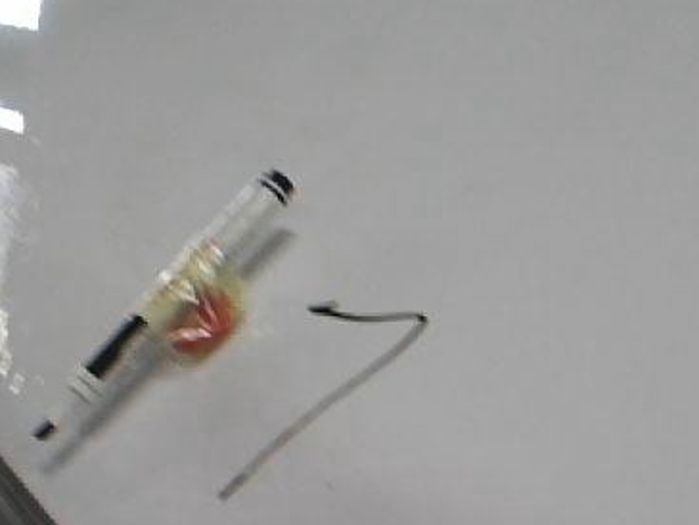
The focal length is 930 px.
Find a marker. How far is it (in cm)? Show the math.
Pixel: (186, 315)
Edges: (146, 293), (208, 349)
Size in pixels = √((208 − 146)² + (349 − 293)²) = 84 px
Actual size ≈ 3.3 cm
Distance from the camera = focal length × actual size ÷ size in pixels = 930 × 3.3 ÷ 84 = 36.5 cm
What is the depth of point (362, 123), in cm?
42.2
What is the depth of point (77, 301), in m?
0.443
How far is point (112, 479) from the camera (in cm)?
34.3
